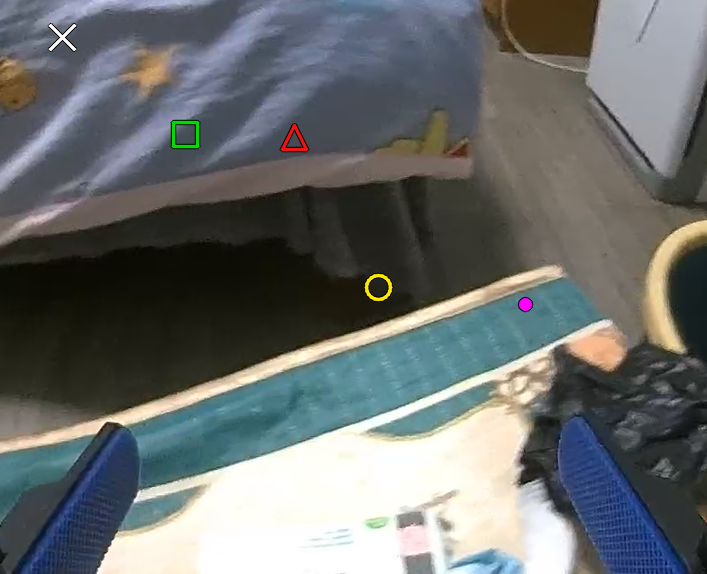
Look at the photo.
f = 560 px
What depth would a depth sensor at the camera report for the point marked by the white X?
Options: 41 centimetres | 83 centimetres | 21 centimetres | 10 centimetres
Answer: 41 centimetres
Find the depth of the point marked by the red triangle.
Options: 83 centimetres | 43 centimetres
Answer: 43 centimetres
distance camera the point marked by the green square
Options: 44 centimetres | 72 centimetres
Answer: 44 centimetres
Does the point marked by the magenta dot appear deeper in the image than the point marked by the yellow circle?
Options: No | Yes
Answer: No
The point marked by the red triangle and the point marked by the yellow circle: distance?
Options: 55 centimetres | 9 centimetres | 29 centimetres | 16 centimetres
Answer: 29 centimetres
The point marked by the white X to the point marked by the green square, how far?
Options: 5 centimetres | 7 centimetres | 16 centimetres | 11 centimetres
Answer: 16 centimetres
